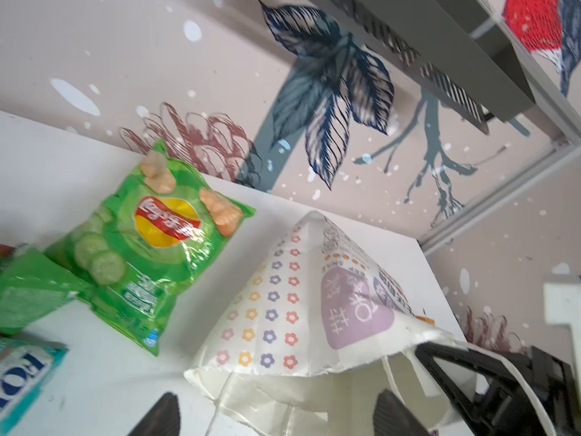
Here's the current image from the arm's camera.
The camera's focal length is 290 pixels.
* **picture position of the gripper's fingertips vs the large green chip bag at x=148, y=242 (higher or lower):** Lower.
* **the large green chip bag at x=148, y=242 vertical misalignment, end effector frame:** Down by 7 cm.
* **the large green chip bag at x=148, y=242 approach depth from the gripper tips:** 25 cm.
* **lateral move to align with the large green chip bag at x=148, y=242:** Left by 15 cm.
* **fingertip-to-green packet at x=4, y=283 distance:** 26 cm.
